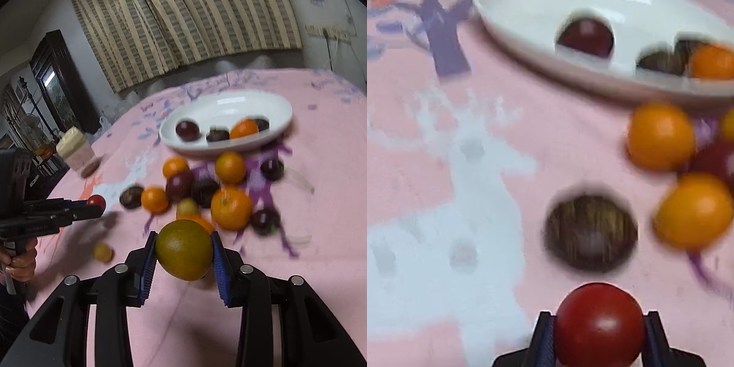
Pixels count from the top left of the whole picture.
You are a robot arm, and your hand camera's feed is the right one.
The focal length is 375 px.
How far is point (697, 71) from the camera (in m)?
0.261
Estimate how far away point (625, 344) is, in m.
0.110
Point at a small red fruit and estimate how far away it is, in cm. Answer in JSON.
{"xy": [600, 331], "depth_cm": 10.7}
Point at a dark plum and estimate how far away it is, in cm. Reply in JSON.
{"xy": [585, 36], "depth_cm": 22.4}
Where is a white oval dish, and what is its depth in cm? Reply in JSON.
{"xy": [542, 8], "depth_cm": 30.7}
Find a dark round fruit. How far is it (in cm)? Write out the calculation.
Position in the image: (591, 233)
Edge pixels: (544, 232), (638, 232)
Apparent size = 638 - 544 = 94 px
Actual size ~ 4.1 cm
Depth = focal length * actual size / apparent size = 375 * 4.1 / 94 = 16.4 cm
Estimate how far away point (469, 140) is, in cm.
19.5
